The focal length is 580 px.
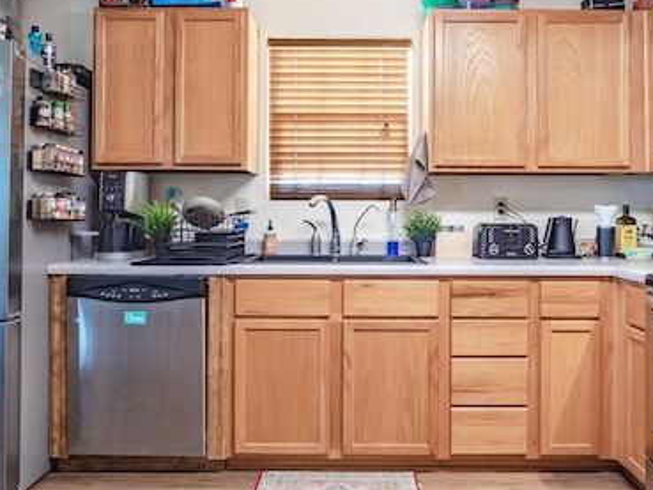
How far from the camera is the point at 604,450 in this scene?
8.04 ft

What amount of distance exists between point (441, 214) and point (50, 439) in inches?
84.8

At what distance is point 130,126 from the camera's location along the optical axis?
2921mm

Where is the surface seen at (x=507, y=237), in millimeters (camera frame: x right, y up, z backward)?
(937, 37, -2896)

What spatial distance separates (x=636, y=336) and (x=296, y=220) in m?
1.81

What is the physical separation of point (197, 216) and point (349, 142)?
3.04 feet

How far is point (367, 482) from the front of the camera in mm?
2495

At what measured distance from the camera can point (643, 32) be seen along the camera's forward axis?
8.77 ft

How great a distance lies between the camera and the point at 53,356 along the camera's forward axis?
2.69 metres

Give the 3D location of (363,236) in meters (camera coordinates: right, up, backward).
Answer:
(0.22, 0.05, -3.20)

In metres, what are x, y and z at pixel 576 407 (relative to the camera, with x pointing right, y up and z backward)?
(1.10, -0.72, -2.47)

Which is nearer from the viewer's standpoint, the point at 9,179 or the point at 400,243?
the point at 9,179

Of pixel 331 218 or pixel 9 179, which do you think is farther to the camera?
pixel 331 218

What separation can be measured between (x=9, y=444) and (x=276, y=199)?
1.64m

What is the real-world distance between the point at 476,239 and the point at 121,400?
1.88 metres

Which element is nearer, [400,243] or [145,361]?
[145,361]

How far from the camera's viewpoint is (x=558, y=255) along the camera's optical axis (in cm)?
289

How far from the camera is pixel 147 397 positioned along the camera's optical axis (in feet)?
8.62

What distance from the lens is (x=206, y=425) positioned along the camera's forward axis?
2.61 meters

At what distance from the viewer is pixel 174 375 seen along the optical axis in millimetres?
2608

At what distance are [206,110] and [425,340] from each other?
154 cm
